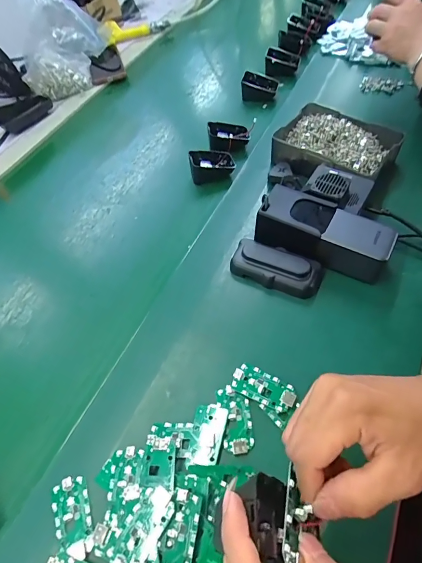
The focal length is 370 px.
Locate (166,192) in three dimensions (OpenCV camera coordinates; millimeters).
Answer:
(-70, -141, 581)

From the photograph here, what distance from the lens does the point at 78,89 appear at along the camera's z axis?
79.7 cm

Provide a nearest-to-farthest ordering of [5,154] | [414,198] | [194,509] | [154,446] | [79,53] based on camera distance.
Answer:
[194,509]
[154,446]
[414,198]
[5,154]
[79,53]

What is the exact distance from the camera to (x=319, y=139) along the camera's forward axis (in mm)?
560

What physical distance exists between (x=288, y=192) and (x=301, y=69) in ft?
1.427

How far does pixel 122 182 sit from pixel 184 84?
1.909 feet

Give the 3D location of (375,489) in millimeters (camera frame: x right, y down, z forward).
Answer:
(92, 116, 207)

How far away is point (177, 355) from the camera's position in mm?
413

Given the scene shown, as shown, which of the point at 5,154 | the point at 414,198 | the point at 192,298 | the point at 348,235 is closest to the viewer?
the point at 348,235

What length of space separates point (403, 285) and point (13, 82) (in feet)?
2.872

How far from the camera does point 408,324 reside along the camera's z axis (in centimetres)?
42.4

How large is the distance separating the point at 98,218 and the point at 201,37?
750 millimetres

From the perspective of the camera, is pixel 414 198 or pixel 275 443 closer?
pixel 275 443

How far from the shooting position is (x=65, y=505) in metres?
0.329

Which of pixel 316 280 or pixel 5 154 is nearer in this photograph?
pixel 316 280

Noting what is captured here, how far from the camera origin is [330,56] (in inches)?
30.83

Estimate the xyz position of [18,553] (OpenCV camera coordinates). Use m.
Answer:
(-0.167, 0.236, 0.321)

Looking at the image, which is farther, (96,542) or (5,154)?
(5,154)

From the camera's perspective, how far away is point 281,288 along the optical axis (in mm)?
441

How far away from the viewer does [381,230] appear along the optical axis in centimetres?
42.6

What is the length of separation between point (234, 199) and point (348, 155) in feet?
0.572

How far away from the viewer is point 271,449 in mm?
341

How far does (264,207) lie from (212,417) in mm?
248
